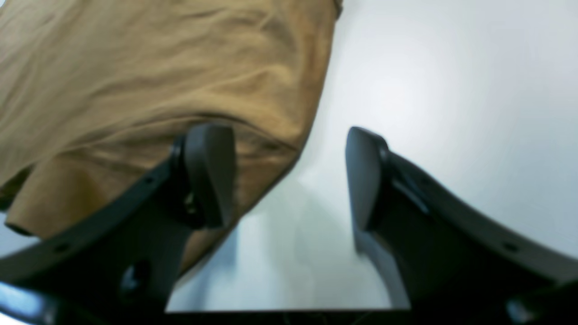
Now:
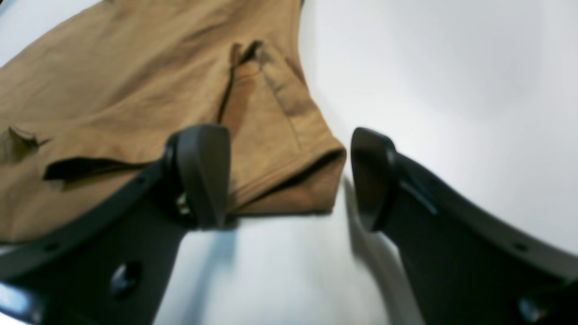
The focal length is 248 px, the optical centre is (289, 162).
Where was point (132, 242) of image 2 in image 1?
on the gripper
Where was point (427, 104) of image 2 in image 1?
out of view
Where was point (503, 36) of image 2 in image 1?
out of view
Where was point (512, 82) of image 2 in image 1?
out of view
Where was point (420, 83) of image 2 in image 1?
out of view
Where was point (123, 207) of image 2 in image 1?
on the gripper
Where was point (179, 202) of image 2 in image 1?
on the gripper
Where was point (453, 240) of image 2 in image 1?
on the gripper
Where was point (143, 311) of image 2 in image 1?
on the gripper
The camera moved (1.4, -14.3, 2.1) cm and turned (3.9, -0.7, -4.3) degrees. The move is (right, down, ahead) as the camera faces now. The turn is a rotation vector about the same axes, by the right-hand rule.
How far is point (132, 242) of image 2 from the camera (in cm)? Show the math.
In image 1: it moves with the camera, so can't triangulate
Depth by eye ≈ 6.6 cm
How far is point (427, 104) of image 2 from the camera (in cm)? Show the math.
In image 1: out of view, so can't triangulate
Depth by eye ≈ 15.5 cm
